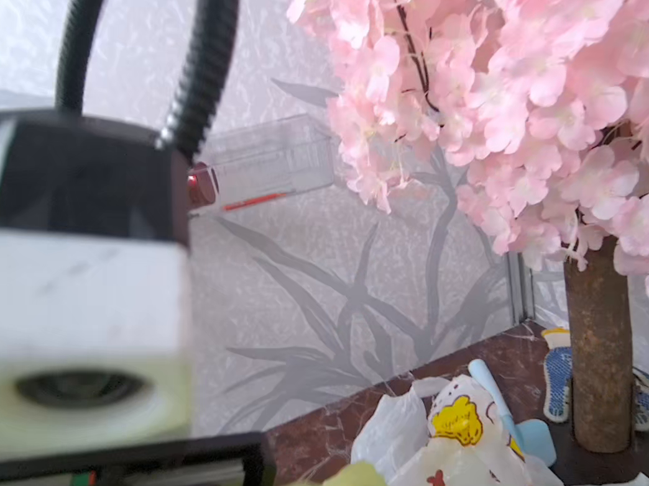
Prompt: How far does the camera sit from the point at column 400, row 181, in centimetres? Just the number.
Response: 35.5

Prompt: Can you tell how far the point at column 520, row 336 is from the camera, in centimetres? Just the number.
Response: 66.4

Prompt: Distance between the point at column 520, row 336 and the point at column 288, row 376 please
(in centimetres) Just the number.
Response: 39.1

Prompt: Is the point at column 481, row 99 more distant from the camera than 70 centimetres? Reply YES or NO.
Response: NO

